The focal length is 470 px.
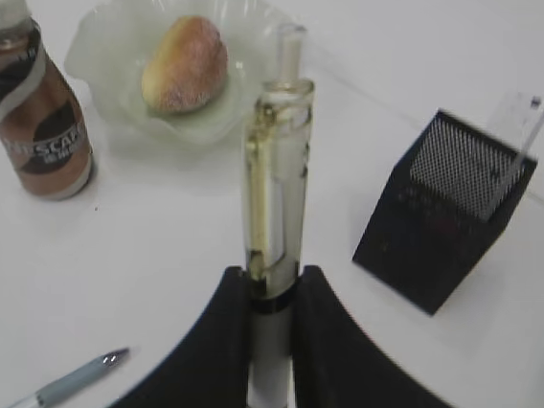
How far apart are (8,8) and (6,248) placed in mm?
176

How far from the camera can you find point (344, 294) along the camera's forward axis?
1.168ft

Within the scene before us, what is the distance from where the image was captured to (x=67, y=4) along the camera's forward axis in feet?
1.77

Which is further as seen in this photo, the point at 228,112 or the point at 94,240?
the point at 228,112

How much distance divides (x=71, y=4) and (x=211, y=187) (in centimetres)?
31.6

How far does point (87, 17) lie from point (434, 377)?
1.376ft

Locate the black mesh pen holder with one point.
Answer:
(444, 210)

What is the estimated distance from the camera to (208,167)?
41.5 cm

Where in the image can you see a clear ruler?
(519, 126)

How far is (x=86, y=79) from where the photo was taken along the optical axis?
402 millimetres

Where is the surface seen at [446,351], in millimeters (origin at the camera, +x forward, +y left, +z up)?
(339, -123, -103)

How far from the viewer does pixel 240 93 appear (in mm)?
475

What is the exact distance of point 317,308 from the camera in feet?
0.31

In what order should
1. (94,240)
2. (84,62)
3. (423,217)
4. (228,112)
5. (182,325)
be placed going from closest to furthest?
(423,217) < (182,325) < (94,240) < (84,62) < (228,112)

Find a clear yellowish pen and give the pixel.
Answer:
(278, 180)

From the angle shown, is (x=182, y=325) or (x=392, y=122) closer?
(x=182, y=325)

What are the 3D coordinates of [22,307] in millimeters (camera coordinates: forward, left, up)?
(326, 169, -70)

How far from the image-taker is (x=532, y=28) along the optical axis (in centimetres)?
59.6

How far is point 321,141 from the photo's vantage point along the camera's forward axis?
44.9 centimetres

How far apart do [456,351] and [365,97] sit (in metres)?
0.27
